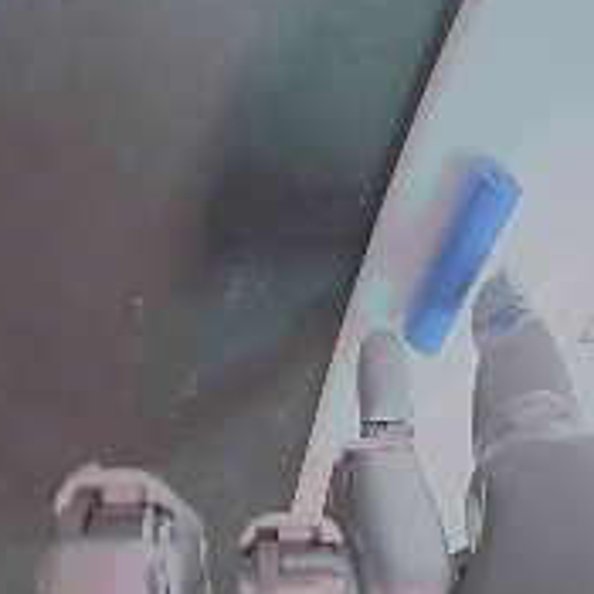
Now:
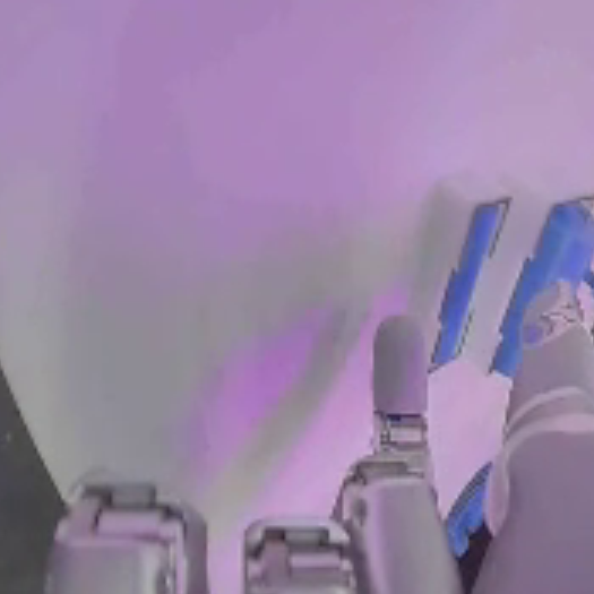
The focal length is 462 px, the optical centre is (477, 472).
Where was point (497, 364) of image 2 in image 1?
out of view
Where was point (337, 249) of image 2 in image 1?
[579, 219]
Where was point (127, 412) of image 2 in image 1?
[440, 241]
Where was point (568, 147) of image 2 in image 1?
out of view
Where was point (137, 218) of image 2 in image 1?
[521, 128]
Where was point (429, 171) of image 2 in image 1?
out of view
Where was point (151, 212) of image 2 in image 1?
[527, 129]
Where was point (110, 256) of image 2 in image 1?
[499, 137]
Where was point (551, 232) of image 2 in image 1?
out of view
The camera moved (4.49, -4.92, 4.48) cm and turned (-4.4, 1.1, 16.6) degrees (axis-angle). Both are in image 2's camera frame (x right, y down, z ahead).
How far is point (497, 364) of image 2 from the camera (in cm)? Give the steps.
Same point in image 1: out of view, so can't triangulate
Depth by eye ≈ 19.3 cm
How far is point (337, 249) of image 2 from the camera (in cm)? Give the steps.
Same point in image 1: (579, 219)
Lens distortion: too large to triangulate
Depth by eye ≈ 10.7 cm
